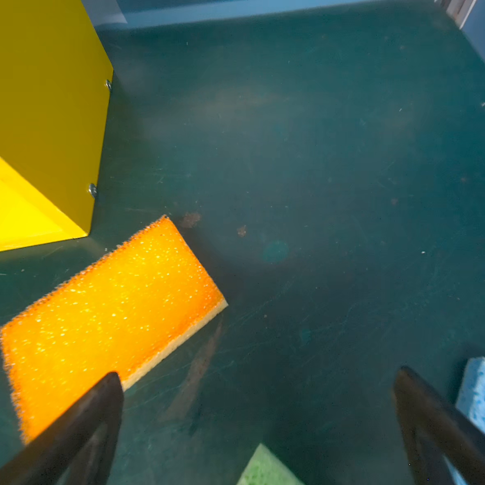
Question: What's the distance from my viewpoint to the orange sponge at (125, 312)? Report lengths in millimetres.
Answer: The z-distance from the camera to the orange sponge at (125, 312) is 161 mm.

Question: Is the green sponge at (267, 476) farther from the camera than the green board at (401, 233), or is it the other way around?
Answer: Given the green sponge at (267, 476) and the green board at (401, 233), the farther one from the lens is the green board.

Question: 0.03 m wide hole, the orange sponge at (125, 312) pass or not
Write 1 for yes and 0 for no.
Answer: 0

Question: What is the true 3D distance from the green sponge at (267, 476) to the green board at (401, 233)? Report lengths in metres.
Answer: distance from the green sponge at (267, 476) to the green board at (401, 233) is roughly 0.162 m

